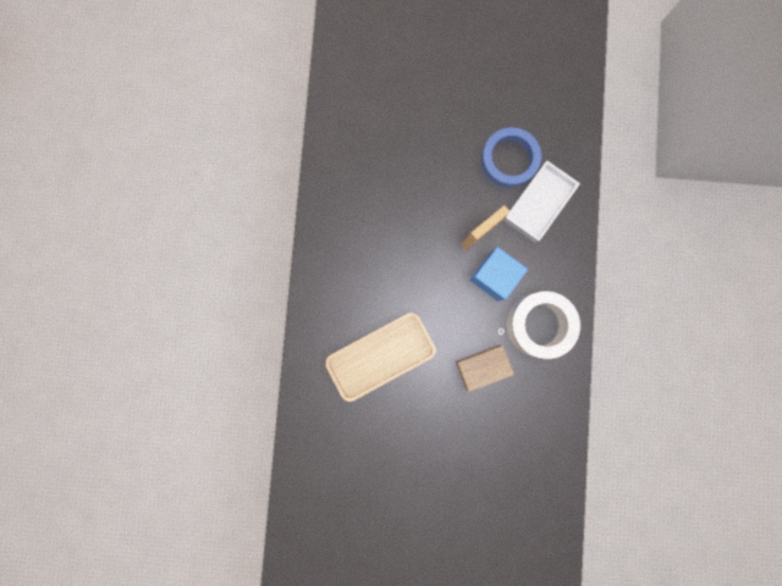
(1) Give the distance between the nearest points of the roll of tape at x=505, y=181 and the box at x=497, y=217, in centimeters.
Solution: 6.9 centimetres.
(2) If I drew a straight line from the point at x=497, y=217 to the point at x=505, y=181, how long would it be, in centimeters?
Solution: 13.0 centimetres.
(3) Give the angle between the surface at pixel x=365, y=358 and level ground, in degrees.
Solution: 0 deg.
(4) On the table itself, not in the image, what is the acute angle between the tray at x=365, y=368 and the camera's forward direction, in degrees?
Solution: 62 deg.
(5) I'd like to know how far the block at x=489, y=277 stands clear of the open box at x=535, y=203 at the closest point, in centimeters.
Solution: 6.4 centimetres.
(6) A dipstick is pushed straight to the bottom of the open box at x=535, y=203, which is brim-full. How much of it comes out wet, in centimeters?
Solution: 2.0 centimetres.
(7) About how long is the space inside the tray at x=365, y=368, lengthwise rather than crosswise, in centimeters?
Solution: 17.4 centimetres.
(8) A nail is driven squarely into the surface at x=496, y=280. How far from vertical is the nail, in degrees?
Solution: 0 deg.
